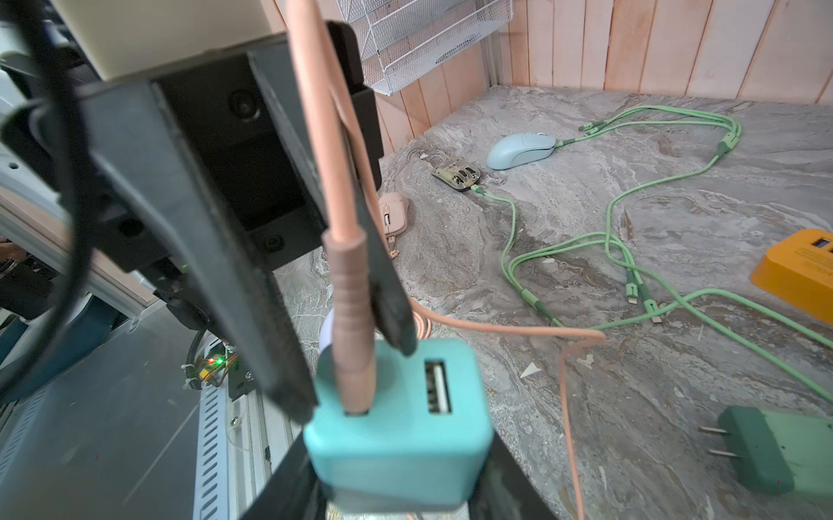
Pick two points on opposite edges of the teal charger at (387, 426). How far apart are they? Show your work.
True size ≈ 4.2 cm
Opposite edges: (305, 428), (491, 424)
Size in pixels = √((491 - 305)² + (428 - 424)²) = 186 px
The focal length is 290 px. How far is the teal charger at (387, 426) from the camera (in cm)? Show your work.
Distance = focal length · true size / size in pixels = 290 · 4.2 / 186 = 6.5 cm
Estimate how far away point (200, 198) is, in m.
0.063
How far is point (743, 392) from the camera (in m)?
0.213
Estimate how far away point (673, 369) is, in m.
0.237
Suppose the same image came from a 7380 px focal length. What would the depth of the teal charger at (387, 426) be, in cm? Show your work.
Distance = focal length · true size / size in pixels = 7380 · 4.2 / 186 = 166.6 cm
